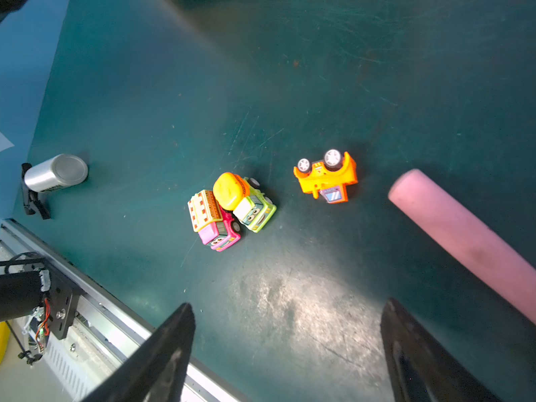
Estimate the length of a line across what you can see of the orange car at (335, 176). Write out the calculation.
Actual span ≈ 4.2 cm
Edges: (301, 187), (355, 170)
Apparent span = √((355 − 301)² + (187 − 170)²) = 57 px
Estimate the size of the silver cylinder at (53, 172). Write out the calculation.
Actual span ≈ 10.7 cm
Edges: (24, 180), (86, 165)
Apparent span = √((86 − 24)² + (180 − 165)²) = 64 px
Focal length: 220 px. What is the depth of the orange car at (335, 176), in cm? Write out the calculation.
Distance = focal length × actual span ÷ apparent span = 220 × 4.2 ÷ 57 = 16.2 cm
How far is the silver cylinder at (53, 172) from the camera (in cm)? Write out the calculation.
Distance = focal length × actual span ÷ apparent span = 220 × 10.7 ÷ 64 = 36.8 cm
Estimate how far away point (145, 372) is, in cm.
6.3
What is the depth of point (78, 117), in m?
0.431
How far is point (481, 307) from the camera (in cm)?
13.5
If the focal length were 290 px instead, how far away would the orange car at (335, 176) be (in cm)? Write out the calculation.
Distance = focal length × actual span ÷ apparent span = 290 × 4.2 ÷ 57 = 21.4 cm
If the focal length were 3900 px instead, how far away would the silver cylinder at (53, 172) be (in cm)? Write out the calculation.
Distance = focal length × actual span ÷ apparent span = 3900 × 10.7 ÷ 64 = 652.0 cm
